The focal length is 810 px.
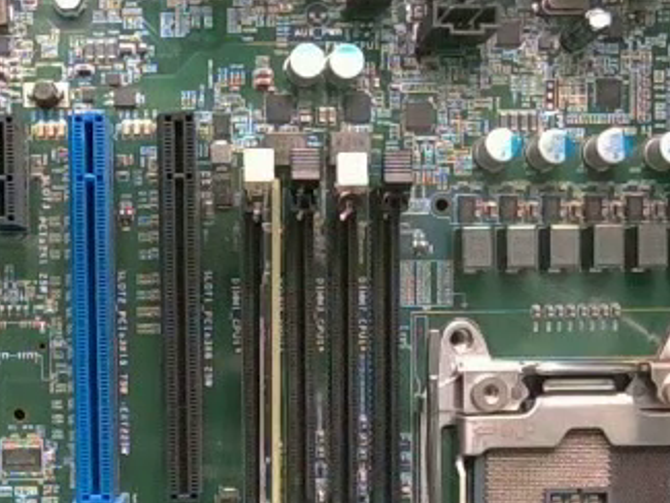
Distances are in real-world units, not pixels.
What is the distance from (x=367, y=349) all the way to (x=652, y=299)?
71 mm

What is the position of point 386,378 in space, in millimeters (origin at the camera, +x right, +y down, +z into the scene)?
(12, 31, 198)

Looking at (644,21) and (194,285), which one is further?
(644,21)

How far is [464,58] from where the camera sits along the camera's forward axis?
0.681 feet

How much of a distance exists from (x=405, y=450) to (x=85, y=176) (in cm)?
10.0

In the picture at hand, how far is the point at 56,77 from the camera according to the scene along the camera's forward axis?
0.19 m

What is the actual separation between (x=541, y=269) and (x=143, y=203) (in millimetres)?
97

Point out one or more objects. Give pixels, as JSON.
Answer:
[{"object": "ram", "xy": [277, 361]}]

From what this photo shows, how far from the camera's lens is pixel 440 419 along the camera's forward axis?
19.7 centimetres

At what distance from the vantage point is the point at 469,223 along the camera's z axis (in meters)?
0.20

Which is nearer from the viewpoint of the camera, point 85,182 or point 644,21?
point 85,182

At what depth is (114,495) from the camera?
180mm

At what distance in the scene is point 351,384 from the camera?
195 millimetres

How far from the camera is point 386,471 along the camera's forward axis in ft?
0.64

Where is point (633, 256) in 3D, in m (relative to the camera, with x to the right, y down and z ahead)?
(0.070, 0.002, 0.205)

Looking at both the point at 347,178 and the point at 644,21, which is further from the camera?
the point at 644,21

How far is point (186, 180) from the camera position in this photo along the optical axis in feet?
0.62

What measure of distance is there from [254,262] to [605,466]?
0.10 meters
